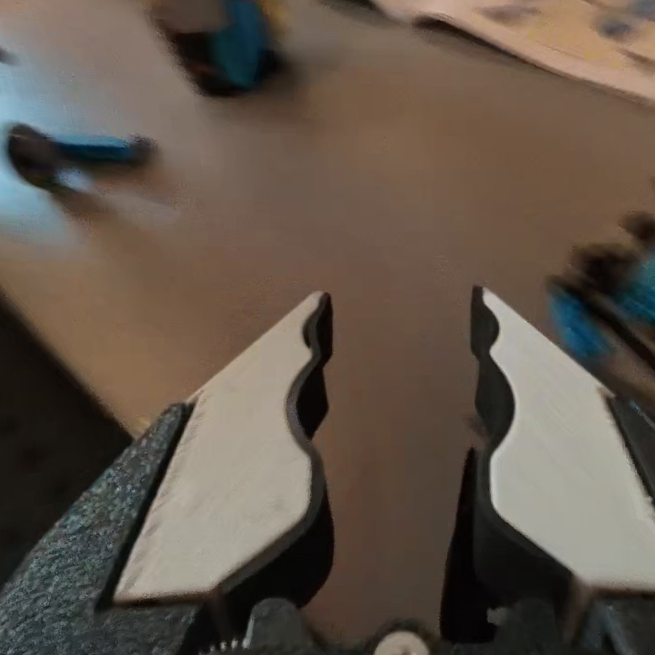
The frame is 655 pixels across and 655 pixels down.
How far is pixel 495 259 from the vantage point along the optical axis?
0.235 m

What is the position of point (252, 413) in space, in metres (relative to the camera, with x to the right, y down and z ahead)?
(-0.013, 0.016, 0.092)

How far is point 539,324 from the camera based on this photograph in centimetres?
21.3

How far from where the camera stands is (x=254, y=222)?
28.8 cm

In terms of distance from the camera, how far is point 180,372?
254 millimetres

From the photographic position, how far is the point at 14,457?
0.232 m

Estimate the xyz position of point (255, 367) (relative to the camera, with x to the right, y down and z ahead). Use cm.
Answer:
(-1.4, 0.8, 10.5)

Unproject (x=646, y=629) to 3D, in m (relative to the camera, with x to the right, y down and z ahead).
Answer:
(0.037, 0.035, 0.051)

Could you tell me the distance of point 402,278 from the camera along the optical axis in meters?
0.245

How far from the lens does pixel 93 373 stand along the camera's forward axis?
26.8cm

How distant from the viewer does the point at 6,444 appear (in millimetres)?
237

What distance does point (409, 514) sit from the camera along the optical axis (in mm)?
192
